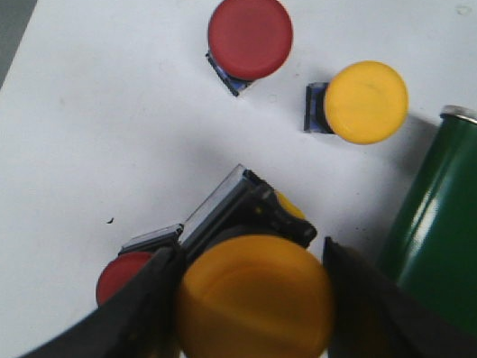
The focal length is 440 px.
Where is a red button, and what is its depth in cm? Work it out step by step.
Location: (249, 26)
Opposite edges: (219, 4), (280, 65)
Size in pixels = √((280 - 219)² + (65 - 4)²) = 86 px
Real size ≈ 3.8 cm
Depth = focal length × real size / size in pixels = 440 × 3.8 / 86 = 19.4 cm
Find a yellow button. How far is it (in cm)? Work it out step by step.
Location: (365, 96)
Opposite edges: (325, 102), (408, 102)
Size in pixels = 408 - 325 = 83 px
Real size ≈ 3.8 cm
Depth = focal length × real size / size in pixels = 440 × 3.8 / 83 = 20.1 cm
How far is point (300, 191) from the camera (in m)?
0.281
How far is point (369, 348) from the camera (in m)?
0.092
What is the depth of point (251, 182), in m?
0.152
